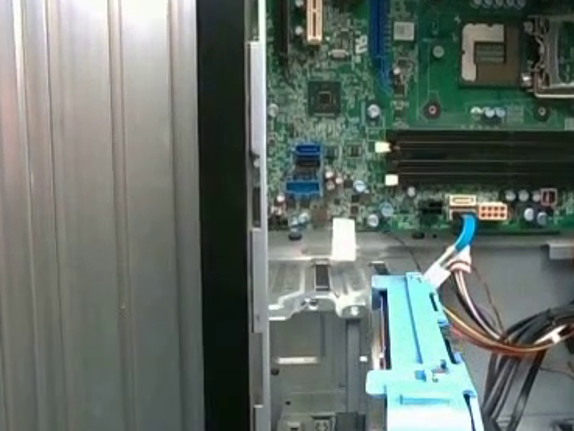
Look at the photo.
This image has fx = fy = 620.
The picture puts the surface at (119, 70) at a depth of 16.6 inches.
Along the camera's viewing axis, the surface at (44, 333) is 17.4 inches out.
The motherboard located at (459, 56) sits 15.5 inches from the camera.
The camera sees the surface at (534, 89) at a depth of 15.4 inches.
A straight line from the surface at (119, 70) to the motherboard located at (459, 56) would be 8.9 inches long.
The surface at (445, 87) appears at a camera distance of 15.6 inches.
